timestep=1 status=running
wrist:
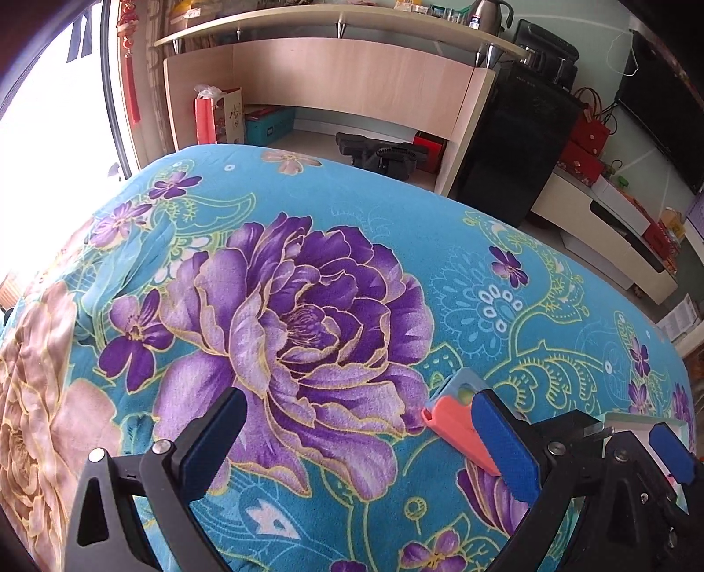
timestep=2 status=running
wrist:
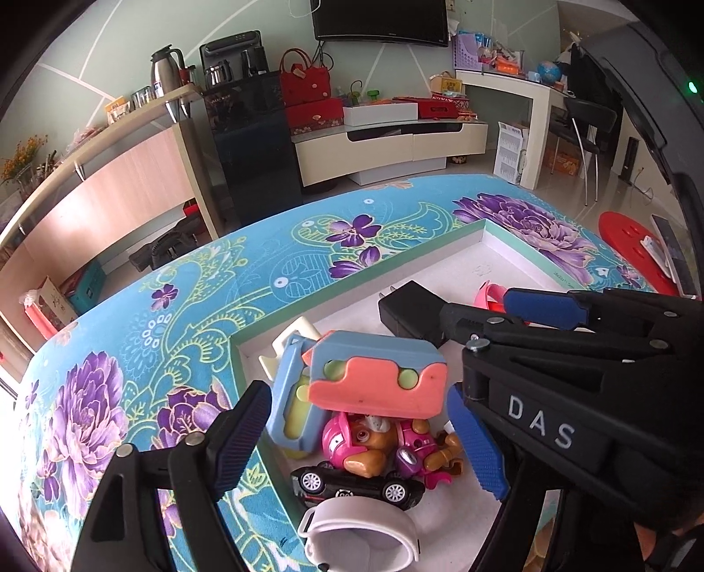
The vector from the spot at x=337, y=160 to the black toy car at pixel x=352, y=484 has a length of 1334 millimeters.
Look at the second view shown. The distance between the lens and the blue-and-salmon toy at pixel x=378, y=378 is 121 millimeters.
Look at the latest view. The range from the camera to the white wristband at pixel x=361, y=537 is 120 millimeters.
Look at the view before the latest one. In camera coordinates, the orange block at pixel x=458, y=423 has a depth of 129 millimeters.
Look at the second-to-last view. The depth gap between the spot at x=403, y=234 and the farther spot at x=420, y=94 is 648 millimeters.
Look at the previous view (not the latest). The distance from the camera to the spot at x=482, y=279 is 210 millimeters.
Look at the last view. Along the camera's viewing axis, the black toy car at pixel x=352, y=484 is 119 millimeters out.
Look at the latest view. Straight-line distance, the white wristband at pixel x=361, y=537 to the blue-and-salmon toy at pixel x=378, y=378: 105 millimeters.
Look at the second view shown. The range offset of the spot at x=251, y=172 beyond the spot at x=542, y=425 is 957 millimeters.
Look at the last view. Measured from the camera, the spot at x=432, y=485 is 122 millimeters away.
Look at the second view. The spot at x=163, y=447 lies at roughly 160 millimeters from the camera.
